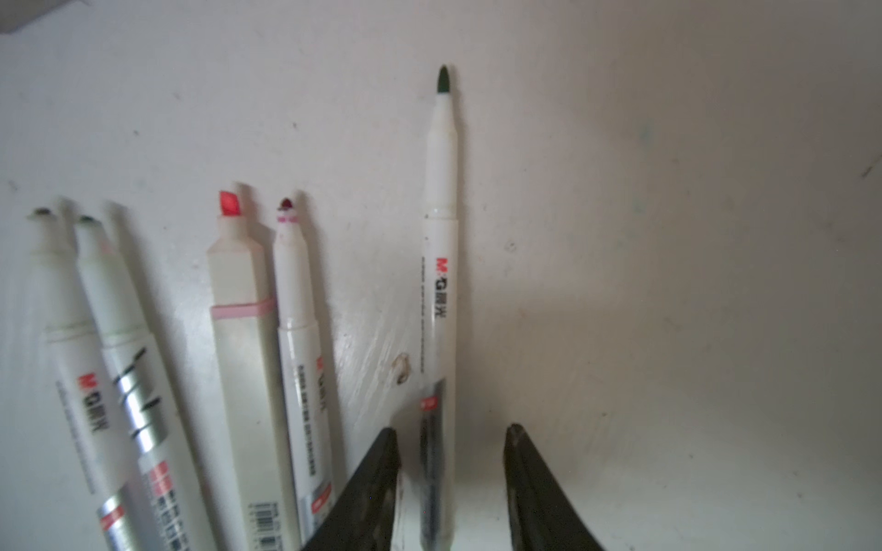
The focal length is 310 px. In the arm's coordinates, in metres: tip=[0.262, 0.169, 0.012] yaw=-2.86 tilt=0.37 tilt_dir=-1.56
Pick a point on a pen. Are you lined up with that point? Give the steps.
Pen: at (439, 224)
Spot straight below the gripper: (448, 446)
Offset right in the picture ≈ -0.003 m
Offset up in the picture ≈ 0.063 m
Picture right, in the arm's axes = (cos(yaw), sin(yaw)) = (cos(-2.86), sin(-2.86)) = (-0.961, -0.278)
Picture up, in the arm's axes = (-sin(yaw), cos(yaw)) = (0.278, -0.961)
Move = offset right * picture right + offset up * picture up = -0.003 * (-0.961, -0.278) + 0.063 * (0.278, -0.961) = (0.020, -0.060) m
Goal = tip + move = (0.262, 0.169) + (0.020, -0.060) = (0.282, 0.109) m
Length of the move = sqrt(0.020^2 + (-0.060)^2) = 0.063 m
Lined up (within 0.02 m)? 0.063 >= 0.02, so no
